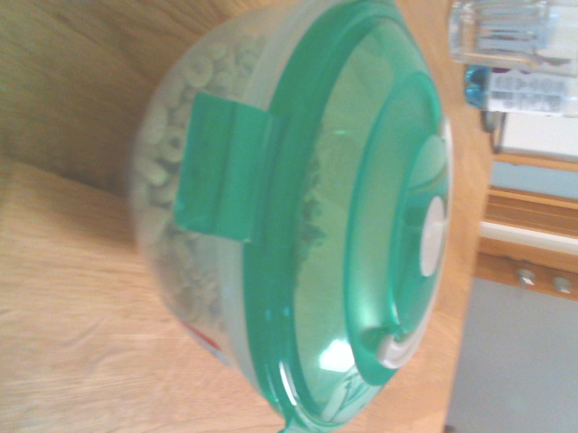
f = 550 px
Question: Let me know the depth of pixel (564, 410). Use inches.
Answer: 102.5 inches

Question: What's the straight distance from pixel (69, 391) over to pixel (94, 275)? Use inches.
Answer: 2.0 inches

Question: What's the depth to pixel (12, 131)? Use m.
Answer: 0.190 metres

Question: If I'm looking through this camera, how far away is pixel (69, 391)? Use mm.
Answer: 233 millimetres

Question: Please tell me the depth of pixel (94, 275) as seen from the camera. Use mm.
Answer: 234 millimetres

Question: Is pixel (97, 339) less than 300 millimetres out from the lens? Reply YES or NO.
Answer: YES

